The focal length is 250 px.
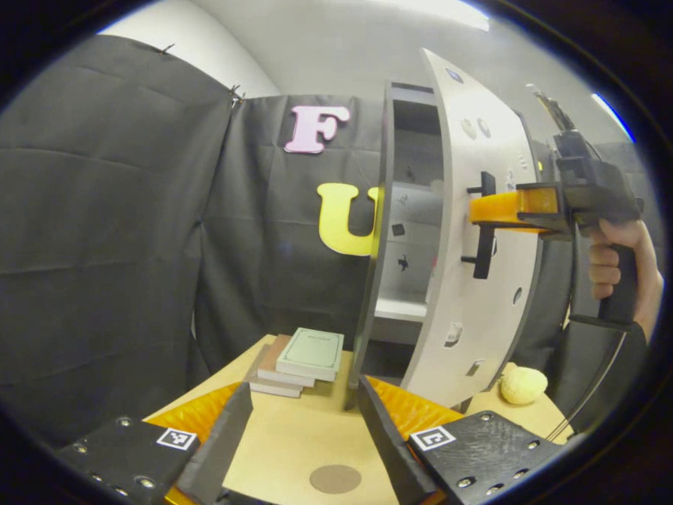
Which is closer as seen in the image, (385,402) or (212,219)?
(385,402)

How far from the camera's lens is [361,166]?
39.22 inches

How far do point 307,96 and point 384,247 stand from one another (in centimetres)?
114.5

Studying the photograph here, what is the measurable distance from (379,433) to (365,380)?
0.053 meters

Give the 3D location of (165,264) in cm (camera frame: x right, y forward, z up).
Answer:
(-66.9, 77.3, -4.5)

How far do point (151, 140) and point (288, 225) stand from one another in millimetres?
728

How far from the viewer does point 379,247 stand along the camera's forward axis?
0.487 metres

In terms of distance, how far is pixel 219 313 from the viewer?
3.148 ft

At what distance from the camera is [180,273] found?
0.846 m

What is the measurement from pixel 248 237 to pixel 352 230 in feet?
1.459

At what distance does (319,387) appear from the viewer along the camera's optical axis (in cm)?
64.7

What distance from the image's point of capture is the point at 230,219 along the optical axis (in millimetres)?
978

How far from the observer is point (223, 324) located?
37.95 inches

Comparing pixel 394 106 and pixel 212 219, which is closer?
pixel 394 106

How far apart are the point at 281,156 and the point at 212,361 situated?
1.207 metres

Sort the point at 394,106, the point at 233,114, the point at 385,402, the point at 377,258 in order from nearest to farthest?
the point at 385,402
the point at 377,258
the point at 394,106
the point at 233,114

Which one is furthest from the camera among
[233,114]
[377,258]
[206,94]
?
[233,114]

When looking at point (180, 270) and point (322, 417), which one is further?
point (180, 270)

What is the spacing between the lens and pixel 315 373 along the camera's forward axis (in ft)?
1.929

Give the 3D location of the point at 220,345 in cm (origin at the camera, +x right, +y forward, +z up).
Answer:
(-55.3, 98.6, -51.3)

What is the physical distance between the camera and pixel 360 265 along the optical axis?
3.098ft

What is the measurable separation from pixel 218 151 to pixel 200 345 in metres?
1.120

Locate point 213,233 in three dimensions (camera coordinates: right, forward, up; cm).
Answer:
(-54.3, 97.0, 10.4)
